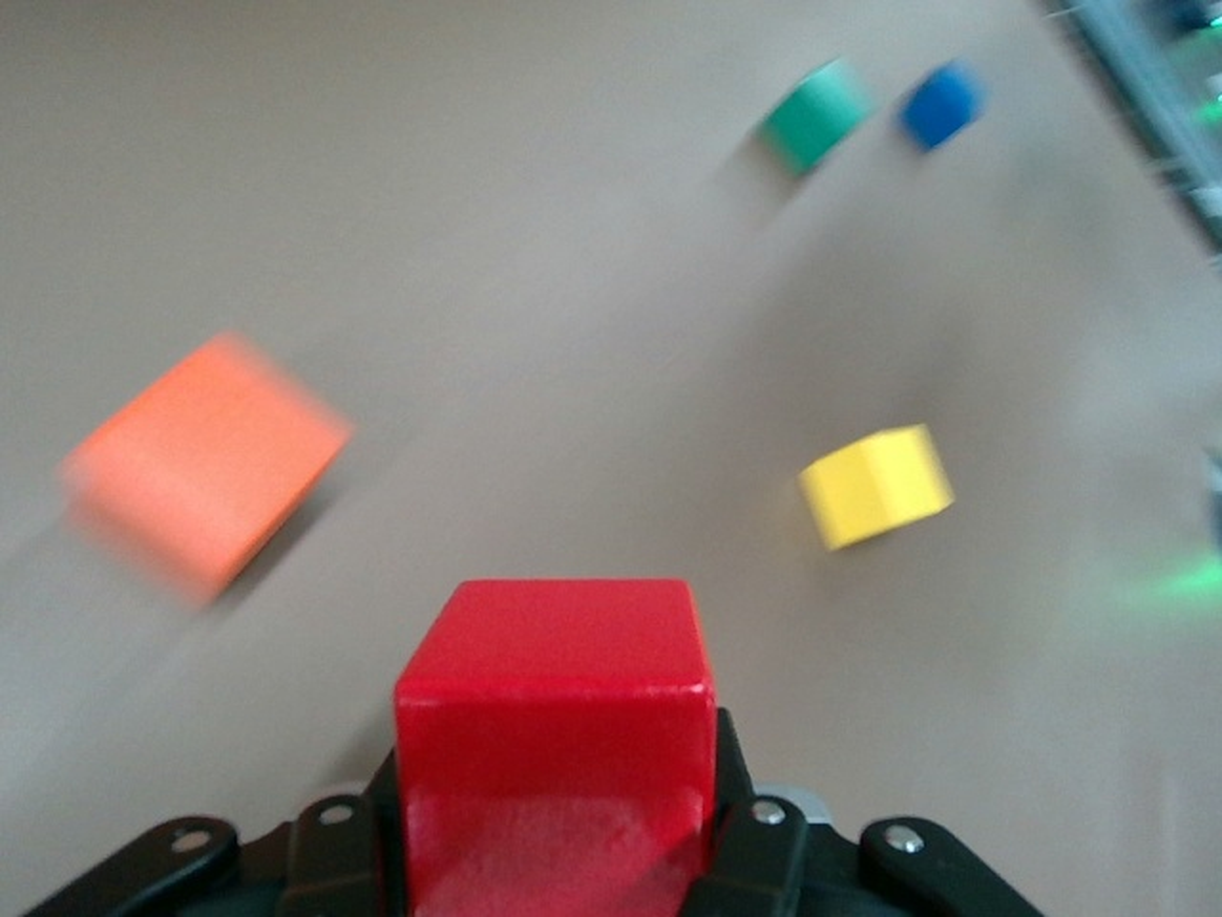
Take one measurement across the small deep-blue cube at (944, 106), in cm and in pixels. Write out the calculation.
Physical span ≈ 5.7 cm
Edge pixels: (924, 80), (961, 129)
Apparent span = √((961 − 924)² + (129 − 80)²) = 61 px
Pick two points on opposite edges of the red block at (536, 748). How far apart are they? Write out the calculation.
Physical span ≈ 4.7 cm
Edge pixels: (398, 748), (715, 748)
Apparent span = 715 − 398 = 317 px
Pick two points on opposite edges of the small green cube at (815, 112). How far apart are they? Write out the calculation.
Physical span ≈ 4.8 cm
Edge pixels: (795, 90), (841, 141)
Apparent span = √((841 − 795)² + (141 − 90)²) = 69 px
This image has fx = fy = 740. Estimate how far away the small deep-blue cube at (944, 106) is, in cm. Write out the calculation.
Depth = focal length × physical span ÷ apparent span = 740 × 5.7 ÷ 61 = 69.1 cm
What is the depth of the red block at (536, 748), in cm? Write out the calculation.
Depth = focal length × physical span ÷ apparent span = 740 × 4.7 ÷ 317 = 11.0 cm
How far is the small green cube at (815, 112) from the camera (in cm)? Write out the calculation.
Depth = focal length × physical span ÷ apparent span = 740 × 4.8 ÷ 69 = 51.5 cm
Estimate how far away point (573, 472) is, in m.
0.340
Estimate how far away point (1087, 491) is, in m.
0.647
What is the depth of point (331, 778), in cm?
24.0
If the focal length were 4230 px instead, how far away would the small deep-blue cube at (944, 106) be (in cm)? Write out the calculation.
Depth = focal length × physical span ÷ apparent span = 4230 × 5.7 ÷ 61 = 395.3 cm
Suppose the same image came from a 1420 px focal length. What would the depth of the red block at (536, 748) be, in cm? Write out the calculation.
Depth = focal length × physical span ÷ apparent span = 1420 × 4.7 ÷ 317 = 21.1 cm
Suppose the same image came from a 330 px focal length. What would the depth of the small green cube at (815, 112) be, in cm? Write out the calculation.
Depth = focal length × physical span ÷ apparent span = 330 × 4.8 ÷ 69 = 23.0 cm
